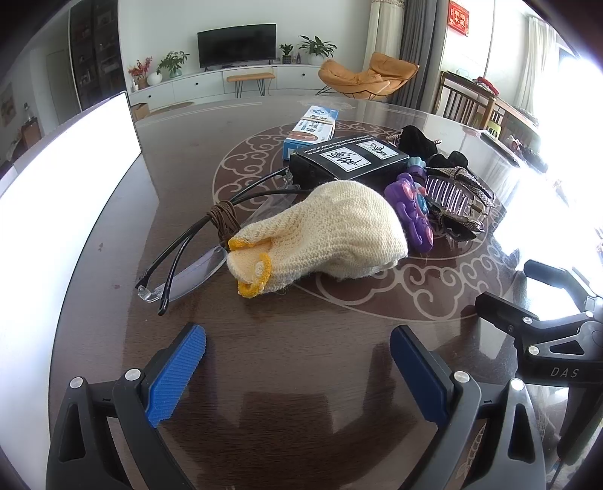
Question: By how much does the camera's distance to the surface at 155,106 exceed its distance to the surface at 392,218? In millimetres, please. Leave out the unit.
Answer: 1789

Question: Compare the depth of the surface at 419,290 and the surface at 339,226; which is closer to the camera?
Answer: surface at 339,226

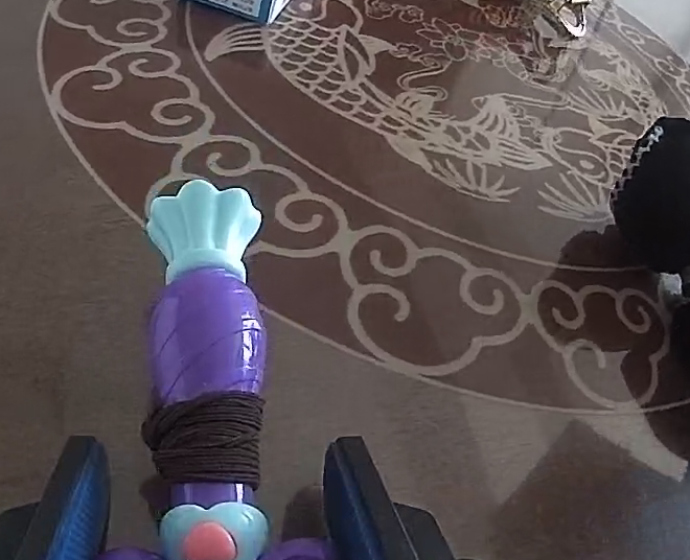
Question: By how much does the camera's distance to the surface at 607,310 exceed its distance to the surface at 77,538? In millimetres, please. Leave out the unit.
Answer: 107

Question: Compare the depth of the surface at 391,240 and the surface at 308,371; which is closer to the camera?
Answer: surface at 308,371

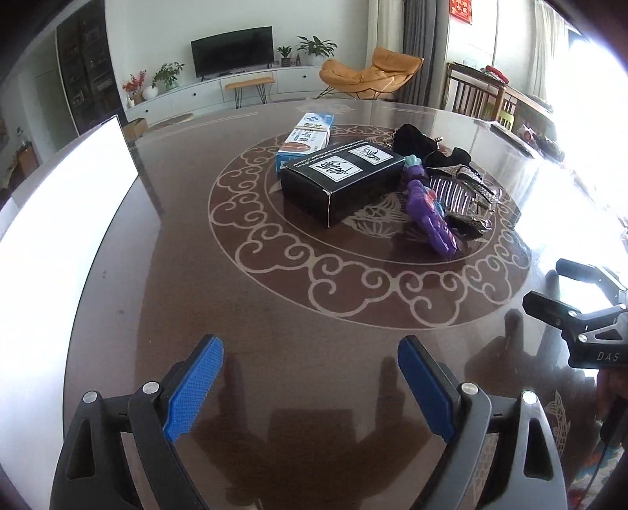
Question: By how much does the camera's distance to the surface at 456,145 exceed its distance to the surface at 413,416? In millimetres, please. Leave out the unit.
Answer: 209

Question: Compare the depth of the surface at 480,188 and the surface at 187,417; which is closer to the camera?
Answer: surface at 187,417

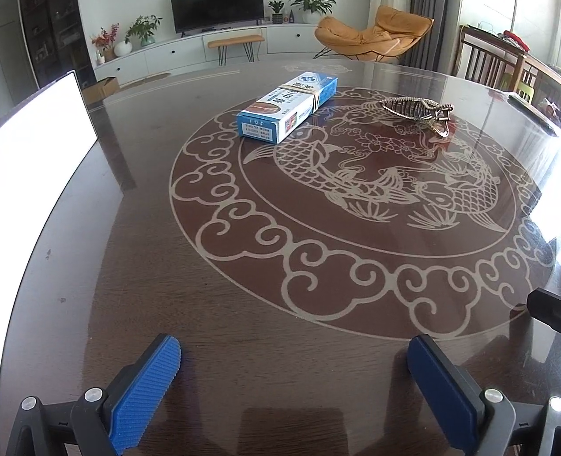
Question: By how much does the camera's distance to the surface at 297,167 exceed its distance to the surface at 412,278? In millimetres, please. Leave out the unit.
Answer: 67

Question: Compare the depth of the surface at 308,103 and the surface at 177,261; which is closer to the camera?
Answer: surface at 177,261

